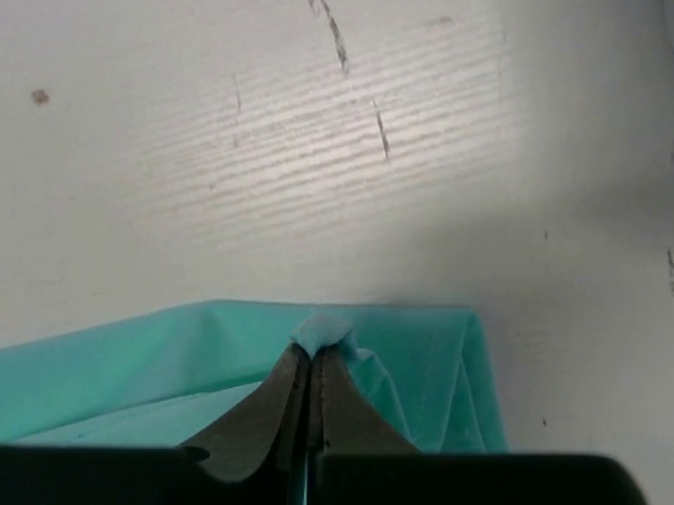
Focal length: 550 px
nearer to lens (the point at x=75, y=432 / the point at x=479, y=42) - The point at x=479, y=42.
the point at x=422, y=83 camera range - 7.2 inches.
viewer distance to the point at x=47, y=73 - 8.0 inches.
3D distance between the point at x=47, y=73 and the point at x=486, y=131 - 6.2 inches.
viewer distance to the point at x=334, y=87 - 7.4 inches.
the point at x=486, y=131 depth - 7.2 inches.
